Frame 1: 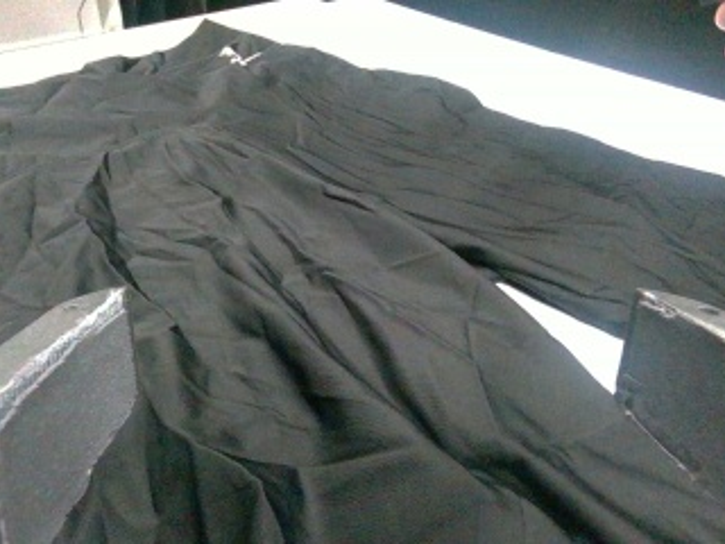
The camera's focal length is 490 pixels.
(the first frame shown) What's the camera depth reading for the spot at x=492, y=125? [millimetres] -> 357 millimetres
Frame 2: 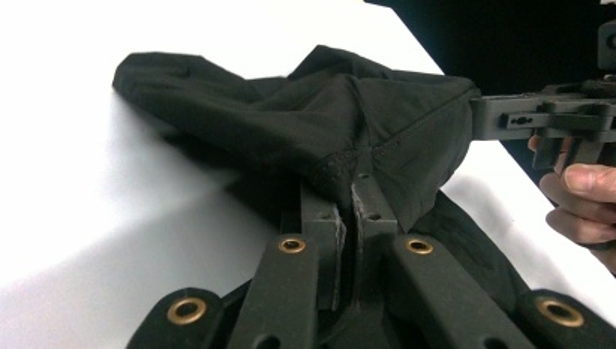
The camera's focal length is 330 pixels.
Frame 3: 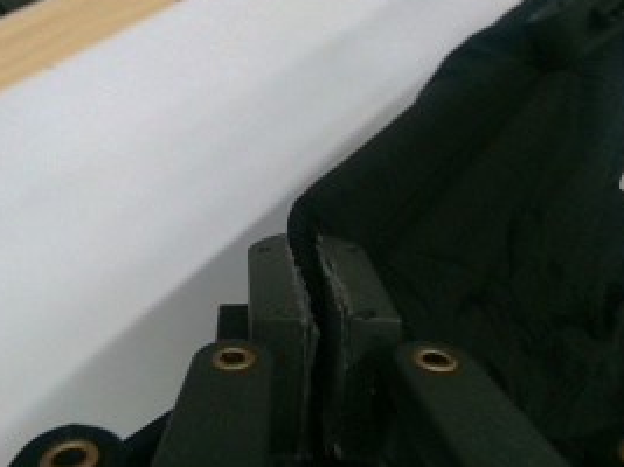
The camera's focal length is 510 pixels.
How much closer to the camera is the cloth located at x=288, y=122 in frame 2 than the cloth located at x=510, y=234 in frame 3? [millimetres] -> 118 millimetres
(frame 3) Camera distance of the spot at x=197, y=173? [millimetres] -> 263 millimetres
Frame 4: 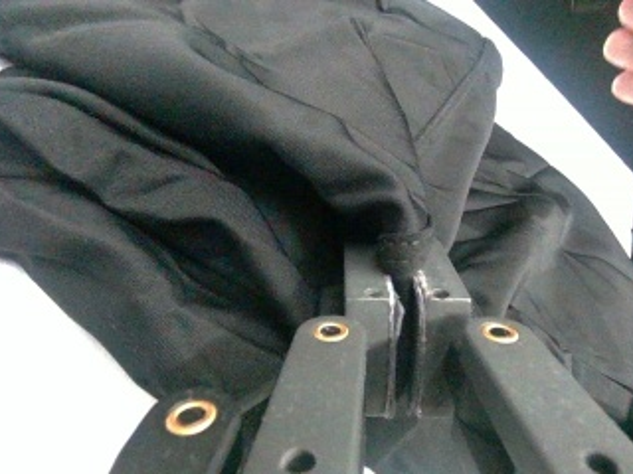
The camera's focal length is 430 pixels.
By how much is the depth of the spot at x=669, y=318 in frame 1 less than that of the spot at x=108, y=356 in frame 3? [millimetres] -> 129 millimetres
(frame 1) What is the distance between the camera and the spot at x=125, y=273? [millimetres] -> 204 millimetres
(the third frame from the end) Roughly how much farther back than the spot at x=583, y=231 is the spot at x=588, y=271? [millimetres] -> 119 millimetres
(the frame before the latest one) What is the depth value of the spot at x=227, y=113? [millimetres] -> 293 millimetres
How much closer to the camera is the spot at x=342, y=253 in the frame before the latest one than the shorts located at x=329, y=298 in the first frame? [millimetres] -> 96 millimetres
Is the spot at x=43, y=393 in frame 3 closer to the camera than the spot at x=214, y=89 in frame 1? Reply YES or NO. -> YES
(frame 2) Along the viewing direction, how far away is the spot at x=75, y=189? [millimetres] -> 116 millimetres
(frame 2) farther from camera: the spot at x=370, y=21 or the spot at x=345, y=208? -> The spot at x=370, y=21
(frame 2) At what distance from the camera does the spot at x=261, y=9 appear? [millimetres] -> 254 millimetres
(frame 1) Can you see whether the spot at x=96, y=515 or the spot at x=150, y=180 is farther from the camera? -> The spot at x=150, y=180
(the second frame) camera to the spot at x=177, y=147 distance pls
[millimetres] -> 148 millimetres
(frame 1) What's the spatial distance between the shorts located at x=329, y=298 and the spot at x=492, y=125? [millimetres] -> 218 millimetres
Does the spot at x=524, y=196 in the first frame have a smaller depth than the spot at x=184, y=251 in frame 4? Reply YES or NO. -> NO
